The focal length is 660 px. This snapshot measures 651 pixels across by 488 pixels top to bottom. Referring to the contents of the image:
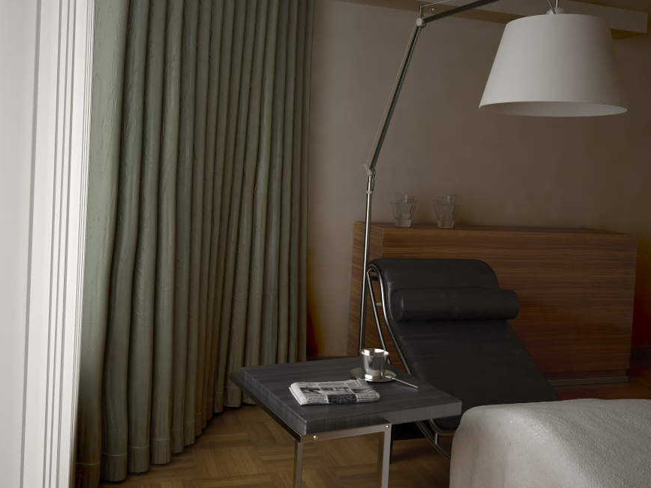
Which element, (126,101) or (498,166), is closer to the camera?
(126,101)

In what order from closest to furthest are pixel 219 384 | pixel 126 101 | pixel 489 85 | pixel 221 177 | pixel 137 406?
pixel 489 85
pixel 126 101
pixel 137 406
pixel 221 177
pixel 219 384

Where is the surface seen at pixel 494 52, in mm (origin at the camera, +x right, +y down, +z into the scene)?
(1057, -1200, 4097)

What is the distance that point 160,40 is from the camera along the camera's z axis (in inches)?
93.8

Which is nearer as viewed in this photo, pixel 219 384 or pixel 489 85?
pixel 489 85

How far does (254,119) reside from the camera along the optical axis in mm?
3109

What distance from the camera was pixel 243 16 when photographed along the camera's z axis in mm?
2897

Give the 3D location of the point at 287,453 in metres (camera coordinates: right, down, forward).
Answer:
(-0.16, 0.86, 2.84)

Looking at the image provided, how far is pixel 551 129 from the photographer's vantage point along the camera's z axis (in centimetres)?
429

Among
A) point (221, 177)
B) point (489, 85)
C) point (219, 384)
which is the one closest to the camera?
point (489, 85)

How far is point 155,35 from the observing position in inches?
93.3

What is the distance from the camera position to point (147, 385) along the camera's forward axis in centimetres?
252

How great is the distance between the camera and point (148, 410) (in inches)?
99.7

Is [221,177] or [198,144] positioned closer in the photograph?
[198,144]

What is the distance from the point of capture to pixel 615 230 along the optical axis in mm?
4543

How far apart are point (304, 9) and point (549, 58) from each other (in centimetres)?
179

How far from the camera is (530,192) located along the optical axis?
4294 millimetres

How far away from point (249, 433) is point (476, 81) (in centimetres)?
248

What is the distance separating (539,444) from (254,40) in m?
2.12

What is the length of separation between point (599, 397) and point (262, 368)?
95.1 inches

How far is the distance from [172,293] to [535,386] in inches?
57.9

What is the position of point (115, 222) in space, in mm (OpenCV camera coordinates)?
(-734, -76, 2307)

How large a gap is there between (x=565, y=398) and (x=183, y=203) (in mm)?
2426
